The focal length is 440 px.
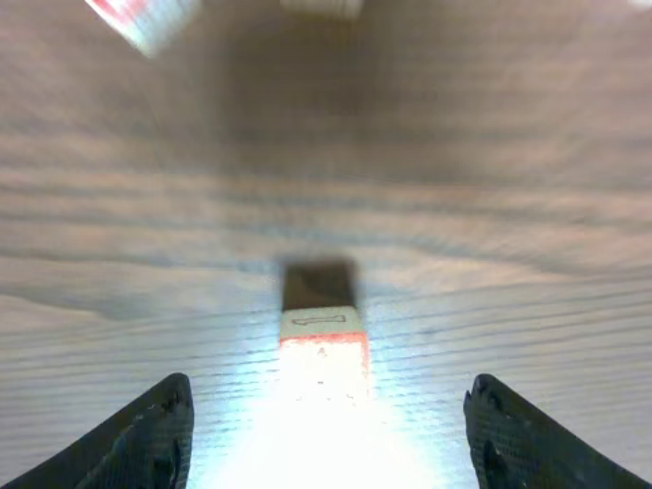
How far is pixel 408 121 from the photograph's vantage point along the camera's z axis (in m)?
0.17

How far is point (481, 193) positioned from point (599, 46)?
7.1cm

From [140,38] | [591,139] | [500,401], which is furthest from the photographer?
[591,139]

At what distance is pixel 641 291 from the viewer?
182 mm

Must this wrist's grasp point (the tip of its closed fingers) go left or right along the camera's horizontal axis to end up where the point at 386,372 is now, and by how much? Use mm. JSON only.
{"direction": "right", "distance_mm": 25}

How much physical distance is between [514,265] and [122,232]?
0.15m

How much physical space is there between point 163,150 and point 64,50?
0.155ft

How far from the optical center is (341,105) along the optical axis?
0.535ft

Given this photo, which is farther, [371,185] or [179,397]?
[371,185]

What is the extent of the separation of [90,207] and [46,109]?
0.04 m

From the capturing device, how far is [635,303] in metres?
0.18

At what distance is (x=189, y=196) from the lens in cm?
16.4

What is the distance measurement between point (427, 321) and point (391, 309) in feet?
0.05

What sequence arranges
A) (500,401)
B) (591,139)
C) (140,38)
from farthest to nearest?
(591,139) → (140,38) → (500,401)

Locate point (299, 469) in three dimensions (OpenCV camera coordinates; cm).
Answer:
(-1.1, 9.4, 18.4)

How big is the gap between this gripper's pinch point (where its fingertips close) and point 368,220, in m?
0.09

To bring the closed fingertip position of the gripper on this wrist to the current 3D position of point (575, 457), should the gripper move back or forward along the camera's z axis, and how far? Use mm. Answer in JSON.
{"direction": "back", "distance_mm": 35}

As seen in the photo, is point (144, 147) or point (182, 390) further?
point (144, 147)

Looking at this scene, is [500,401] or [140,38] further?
[140,38]

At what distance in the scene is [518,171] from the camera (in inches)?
6.74

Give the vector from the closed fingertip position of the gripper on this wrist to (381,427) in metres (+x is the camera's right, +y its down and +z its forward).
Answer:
(0.024, 0.042, 0.088)

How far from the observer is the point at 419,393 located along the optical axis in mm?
182

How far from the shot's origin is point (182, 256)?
167mm

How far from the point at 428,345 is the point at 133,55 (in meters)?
0.16

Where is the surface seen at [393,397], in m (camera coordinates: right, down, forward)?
(0.028, 0.063, 0.182)

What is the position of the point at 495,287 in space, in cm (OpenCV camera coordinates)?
(6.8, 1.7, 17.8)

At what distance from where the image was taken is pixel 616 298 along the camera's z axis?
18.2cm
